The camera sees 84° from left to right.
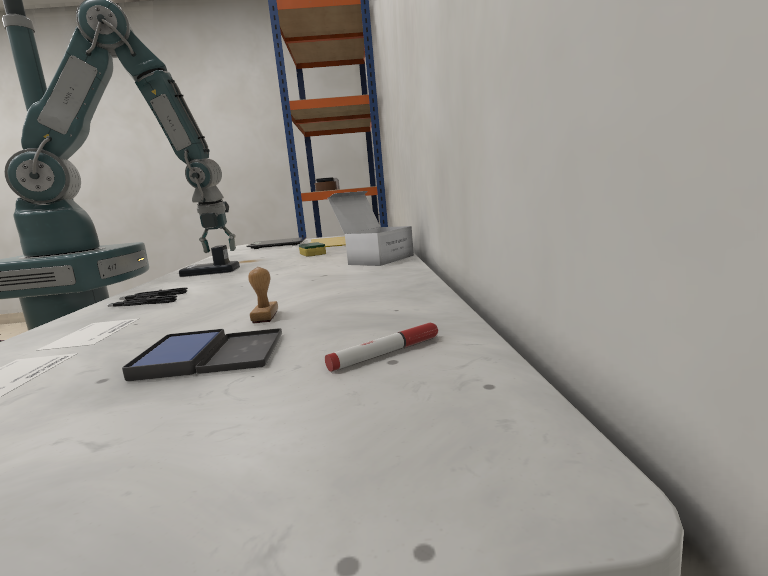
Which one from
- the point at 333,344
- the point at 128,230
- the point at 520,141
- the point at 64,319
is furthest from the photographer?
the point at 128,230

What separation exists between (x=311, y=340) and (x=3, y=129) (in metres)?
4.868

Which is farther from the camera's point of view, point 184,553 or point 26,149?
point 26,149

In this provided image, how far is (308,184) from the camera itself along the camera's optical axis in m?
4.041

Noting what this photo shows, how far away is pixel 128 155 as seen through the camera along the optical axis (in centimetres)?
388.4

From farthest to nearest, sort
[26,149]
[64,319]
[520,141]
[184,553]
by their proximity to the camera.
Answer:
[26,149] → [64,319] → [520,141] → [184,553]

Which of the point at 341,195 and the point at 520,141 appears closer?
the point at 520,141

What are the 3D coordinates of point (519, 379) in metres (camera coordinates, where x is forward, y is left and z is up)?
(0.364, -0.116, -0.079)

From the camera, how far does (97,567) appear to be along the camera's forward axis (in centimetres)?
20.6

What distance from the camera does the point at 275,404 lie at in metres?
0.358

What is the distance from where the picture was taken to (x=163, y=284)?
102.1 cm

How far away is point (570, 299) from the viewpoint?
1.083 feet

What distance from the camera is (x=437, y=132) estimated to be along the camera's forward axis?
76.6 cm

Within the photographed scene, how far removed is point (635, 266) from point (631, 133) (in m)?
0.076

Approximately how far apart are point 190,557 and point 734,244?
28.8 centimetres

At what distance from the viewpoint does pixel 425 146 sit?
904 mm

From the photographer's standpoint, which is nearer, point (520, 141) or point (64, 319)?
point (520, 141)

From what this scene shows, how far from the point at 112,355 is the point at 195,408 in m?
0.238

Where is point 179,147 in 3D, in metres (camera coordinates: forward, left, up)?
(1.031, 0.498, 0.342)

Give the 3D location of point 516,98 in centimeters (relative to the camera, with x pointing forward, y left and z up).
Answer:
(39.6, -12.4, 17.7)

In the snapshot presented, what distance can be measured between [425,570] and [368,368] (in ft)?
0.767

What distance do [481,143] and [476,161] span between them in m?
0.031

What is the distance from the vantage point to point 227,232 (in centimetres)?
112.7
